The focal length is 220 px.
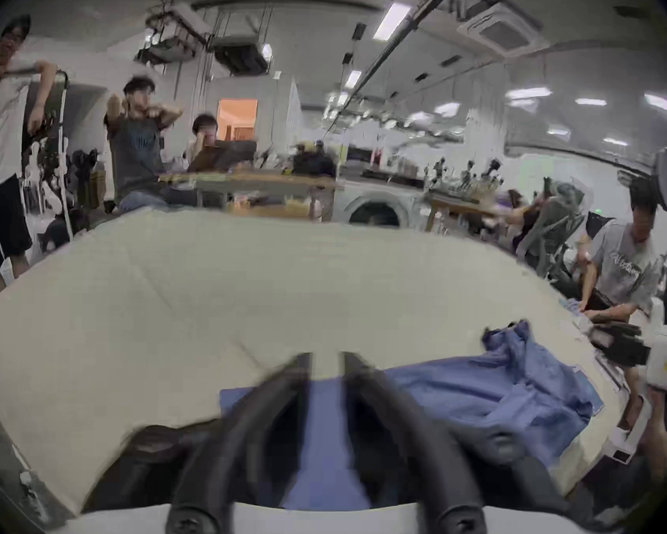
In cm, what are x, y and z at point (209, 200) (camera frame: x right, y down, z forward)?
(-89.3, -47.5, 141.2)

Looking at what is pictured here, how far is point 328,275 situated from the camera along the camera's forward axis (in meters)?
0.581

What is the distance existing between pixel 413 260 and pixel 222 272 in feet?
2.012

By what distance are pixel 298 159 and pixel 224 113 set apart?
548.4 centimetres

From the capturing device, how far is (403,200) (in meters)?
1.351

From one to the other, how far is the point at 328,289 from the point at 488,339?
0.378 m

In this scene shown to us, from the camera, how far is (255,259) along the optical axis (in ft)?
1.963

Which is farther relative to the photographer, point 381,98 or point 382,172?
point 381,98

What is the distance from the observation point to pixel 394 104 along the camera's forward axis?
6714mm

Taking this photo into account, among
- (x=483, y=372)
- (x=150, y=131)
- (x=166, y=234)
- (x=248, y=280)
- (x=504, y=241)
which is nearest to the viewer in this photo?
(x=483, y=372)

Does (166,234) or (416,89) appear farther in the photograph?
(416,89)

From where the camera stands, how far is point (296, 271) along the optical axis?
1.880 ft

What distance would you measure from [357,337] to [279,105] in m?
6.307

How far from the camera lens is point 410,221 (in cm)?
143.0

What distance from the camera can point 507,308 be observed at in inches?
21.32

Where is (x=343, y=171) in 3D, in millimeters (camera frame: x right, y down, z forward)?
(62, -558, 1240)

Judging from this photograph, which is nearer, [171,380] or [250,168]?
[171,380]

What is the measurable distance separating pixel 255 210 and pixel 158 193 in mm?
736

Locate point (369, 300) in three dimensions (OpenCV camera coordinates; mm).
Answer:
(80, 76, 501)

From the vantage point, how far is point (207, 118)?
128.5 centimetres

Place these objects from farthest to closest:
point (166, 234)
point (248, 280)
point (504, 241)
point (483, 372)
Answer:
point (504, 241) > point (166, 234) > point (248, 280) > point (483, 372)

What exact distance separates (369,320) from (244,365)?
0.251 metres

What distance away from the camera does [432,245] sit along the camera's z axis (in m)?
0.975
